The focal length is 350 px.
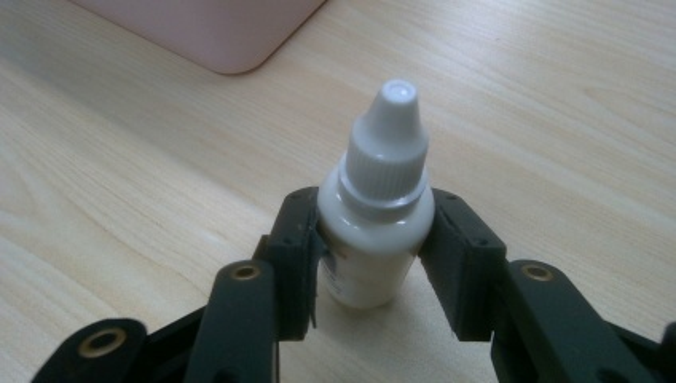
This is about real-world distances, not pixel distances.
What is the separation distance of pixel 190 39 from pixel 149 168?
63 millimetres

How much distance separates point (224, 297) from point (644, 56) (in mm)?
248

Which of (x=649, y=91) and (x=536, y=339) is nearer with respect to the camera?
(x=536, y=339)

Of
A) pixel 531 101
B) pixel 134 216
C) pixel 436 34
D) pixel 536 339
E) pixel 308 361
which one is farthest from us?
pixel 436 34

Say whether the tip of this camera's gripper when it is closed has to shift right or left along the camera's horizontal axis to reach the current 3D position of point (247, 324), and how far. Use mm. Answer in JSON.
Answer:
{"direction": "left", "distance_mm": 23}

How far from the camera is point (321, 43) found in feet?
0.628

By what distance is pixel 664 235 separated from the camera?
5.57 inches

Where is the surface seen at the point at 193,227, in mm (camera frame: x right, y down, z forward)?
(-59, 15, 141)

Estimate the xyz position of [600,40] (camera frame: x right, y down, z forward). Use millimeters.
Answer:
(150, -86, 196)

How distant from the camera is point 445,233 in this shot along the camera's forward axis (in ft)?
0.266

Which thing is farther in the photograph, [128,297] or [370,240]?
[128,297]

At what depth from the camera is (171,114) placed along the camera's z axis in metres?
0.168

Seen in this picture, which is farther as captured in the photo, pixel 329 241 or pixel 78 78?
pixel 78 78

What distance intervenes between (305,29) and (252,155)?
8.7 cm

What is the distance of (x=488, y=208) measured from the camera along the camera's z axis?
0.146 metres

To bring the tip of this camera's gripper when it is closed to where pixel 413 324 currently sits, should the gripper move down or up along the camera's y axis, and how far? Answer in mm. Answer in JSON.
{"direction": "down", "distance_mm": 42}

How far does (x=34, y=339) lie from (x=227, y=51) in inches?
5.35

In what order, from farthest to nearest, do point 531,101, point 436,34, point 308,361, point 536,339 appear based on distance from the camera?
point 436,34 > point 531,101 > point 308,361 > point 536,339

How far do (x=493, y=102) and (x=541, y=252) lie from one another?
0.078 metres

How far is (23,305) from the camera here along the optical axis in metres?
0.126

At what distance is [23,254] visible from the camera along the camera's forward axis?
0.135 metres

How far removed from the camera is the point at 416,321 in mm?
125

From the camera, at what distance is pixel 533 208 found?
0.481 feet

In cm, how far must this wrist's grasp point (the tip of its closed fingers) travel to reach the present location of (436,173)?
5.6

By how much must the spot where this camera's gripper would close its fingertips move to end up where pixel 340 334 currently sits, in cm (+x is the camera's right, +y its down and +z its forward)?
(-0.8, 4.4, 1.1)

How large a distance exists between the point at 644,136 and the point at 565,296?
0.156m

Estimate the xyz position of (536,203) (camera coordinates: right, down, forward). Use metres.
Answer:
(0.085, 0.005, 0.148)
